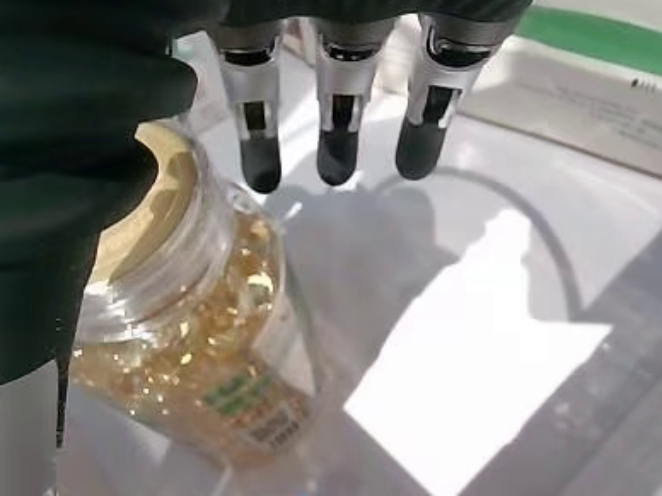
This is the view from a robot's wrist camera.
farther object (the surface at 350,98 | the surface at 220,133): surface at 220,133
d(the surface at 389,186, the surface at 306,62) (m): 0.08
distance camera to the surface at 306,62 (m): 0.25
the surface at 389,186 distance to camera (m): 0.22
